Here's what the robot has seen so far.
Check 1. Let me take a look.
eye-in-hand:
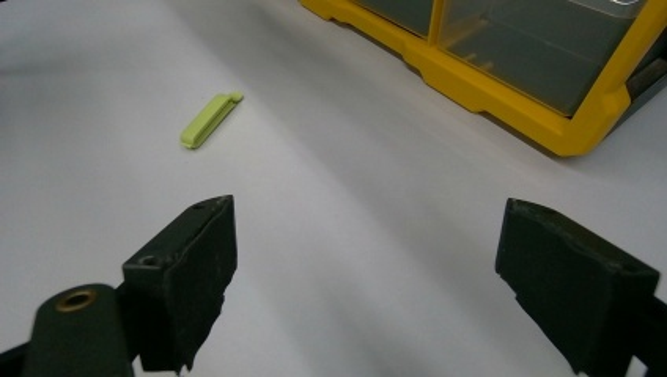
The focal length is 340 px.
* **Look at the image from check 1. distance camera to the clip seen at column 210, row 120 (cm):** 26.1
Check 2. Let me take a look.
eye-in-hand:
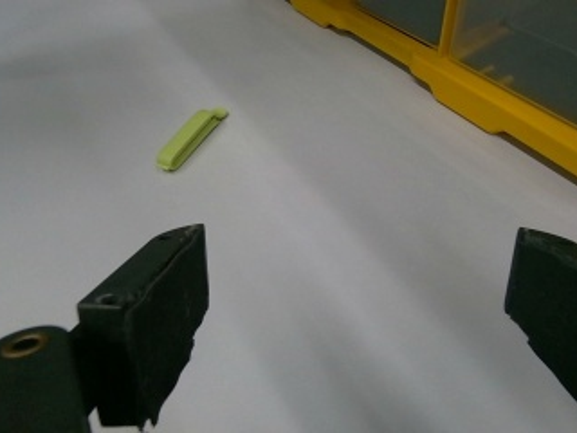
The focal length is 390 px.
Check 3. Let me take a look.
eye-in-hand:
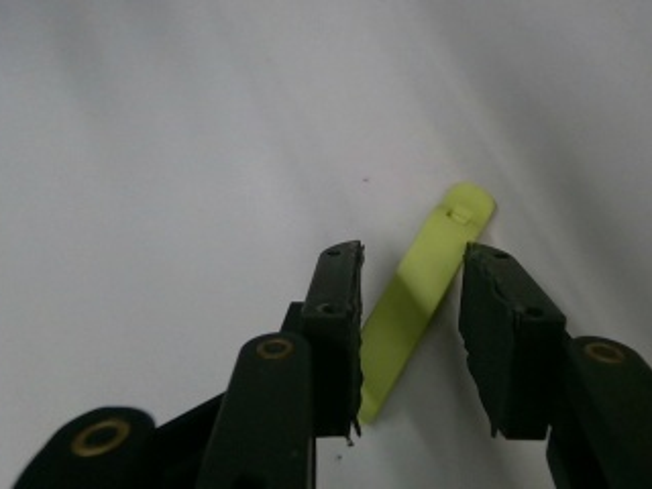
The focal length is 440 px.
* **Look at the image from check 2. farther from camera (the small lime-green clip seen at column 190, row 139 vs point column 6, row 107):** point column 6, row 107
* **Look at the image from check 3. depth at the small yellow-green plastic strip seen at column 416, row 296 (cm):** 10.1
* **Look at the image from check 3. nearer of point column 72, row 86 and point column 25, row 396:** point column 25, row 396
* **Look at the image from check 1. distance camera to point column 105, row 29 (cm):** 38.6
